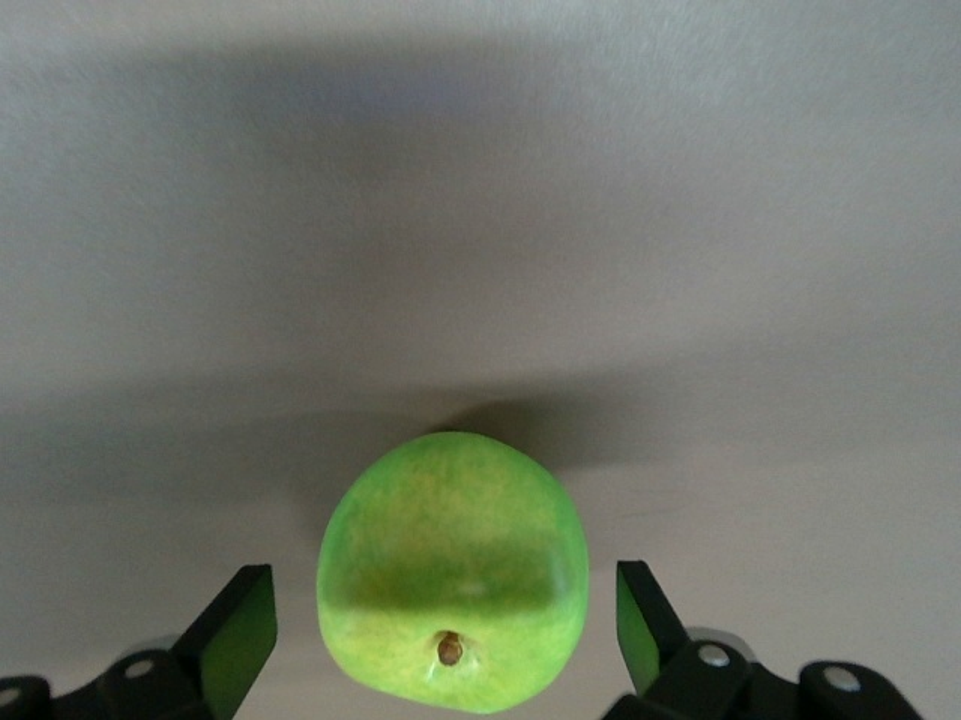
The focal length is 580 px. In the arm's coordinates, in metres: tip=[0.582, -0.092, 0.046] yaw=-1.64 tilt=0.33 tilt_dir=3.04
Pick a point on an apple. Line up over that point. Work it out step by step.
Apple: at (452, 570)
Spot straight below the gripper: (445, 573)
Gap right in the picture ≈ 0.003 m
Gap up in the picture ≈ 0.016 m
Picture right, in the arm's axes = (cos(yaw), sin(yaw)) = (cos(-1.64), sin(-1.64)) = (-0.069, -0.998)
Picture up, in the arm's axes = (-sin(yaw), cos(yaw)) = (0.998, -0.069)
Move = gap right × picture right + gap up × picture up = 0.003 × (-0.069, -0.998) + 0.016 × (0.998, -0.069) = (0.016, -0.004) m
Goal = tip + move = (0.582, -0.092) + (0.016, -0.004) = (0.598, -0.096) m
Length of the move = √(0.016² + (-0.004)²) = 0.016 m
Lined up before the move (within 0.02 m)? 0.016 < 0.02, so yes
